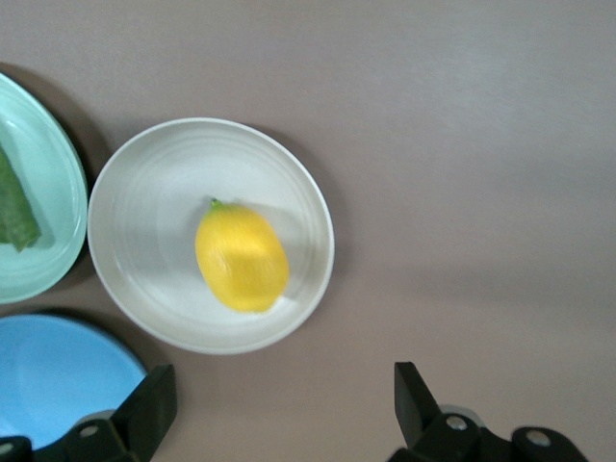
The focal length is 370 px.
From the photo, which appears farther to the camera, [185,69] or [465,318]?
[465,318]

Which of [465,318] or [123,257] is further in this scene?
[465,318]

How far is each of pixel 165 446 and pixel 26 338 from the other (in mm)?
175

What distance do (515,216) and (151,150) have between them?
295 millimetres

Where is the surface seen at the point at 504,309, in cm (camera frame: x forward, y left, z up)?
(33.1, -17.4, -6.9)

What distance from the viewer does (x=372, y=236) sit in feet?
1.033

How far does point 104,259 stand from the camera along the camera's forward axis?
303 mm

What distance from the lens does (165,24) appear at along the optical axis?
0.894 feet

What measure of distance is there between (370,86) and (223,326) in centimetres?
23.3

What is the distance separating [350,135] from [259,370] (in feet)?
0.768

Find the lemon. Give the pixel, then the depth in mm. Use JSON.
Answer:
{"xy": [242, 256], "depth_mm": 254}

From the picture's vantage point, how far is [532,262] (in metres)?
0.316

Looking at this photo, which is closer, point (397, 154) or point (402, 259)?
point (397, 154)

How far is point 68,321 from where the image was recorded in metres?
0.323

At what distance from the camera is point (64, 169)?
0.965ft

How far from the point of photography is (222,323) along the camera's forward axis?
32.7cm

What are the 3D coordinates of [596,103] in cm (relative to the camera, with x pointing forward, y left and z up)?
(27.8, -21.5, 9.7)

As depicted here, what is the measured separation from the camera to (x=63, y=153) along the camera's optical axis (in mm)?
289
